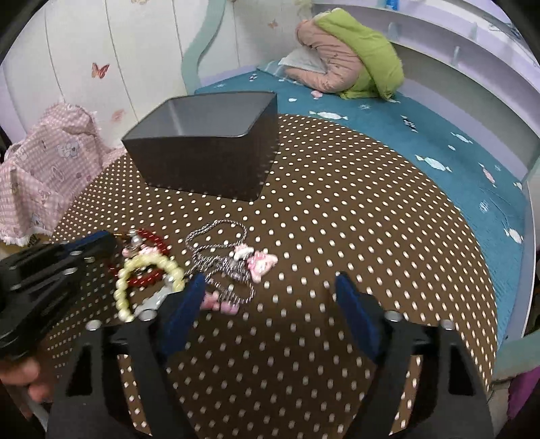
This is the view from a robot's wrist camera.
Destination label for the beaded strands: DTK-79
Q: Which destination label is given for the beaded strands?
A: The beaded strands should go to DTK-79.
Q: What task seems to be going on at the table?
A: Picking up beaded jewellery, perhaps to tidy it
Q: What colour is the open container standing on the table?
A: Black or dark grey
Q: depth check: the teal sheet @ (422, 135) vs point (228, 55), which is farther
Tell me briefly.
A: Of the teal sheet @ (422, 135) and point (228, 55), the more distant from the viewpoint is point (228, 55).
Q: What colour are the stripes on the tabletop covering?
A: It has small pale dots, not stripes
